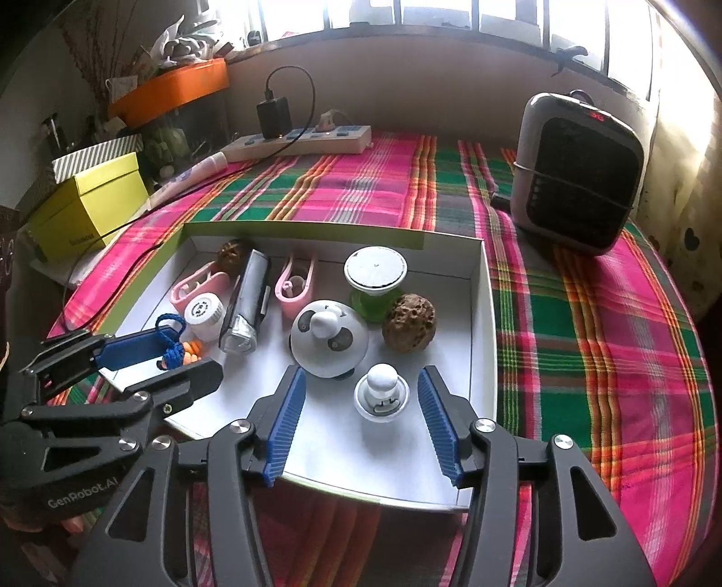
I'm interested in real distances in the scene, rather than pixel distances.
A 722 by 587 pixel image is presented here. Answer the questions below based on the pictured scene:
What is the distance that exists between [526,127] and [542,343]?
169 mm

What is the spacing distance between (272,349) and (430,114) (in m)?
0.491

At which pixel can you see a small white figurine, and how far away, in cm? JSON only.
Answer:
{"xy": [381, 393], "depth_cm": 11.3}

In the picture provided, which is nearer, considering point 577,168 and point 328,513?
point 328,513

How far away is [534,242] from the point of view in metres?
0.209

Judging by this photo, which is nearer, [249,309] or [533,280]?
[249,309]

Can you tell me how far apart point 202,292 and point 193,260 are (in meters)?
0.068

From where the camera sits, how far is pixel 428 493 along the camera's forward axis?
0.102 m

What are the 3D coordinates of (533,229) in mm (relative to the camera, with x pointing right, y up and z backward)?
(154, 65, -205)

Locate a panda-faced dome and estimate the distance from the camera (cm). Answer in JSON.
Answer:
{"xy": [327, 345], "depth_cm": 13.6}

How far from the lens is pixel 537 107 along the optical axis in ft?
0.462

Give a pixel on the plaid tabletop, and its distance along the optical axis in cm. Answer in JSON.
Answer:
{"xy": [586, 343], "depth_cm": 14.2}

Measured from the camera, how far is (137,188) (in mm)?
338

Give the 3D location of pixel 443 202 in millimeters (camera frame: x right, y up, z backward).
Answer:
(83, 98, -251)

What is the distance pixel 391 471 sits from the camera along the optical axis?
0.111 meters

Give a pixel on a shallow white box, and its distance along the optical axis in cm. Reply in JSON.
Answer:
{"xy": [485, 325], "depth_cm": 12.8}

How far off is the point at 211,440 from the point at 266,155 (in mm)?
430

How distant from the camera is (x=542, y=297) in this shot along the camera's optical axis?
0.170 m

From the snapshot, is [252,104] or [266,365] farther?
[252,104]

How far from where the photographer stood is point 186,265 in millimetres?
217

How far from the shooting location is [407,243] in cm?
17.0
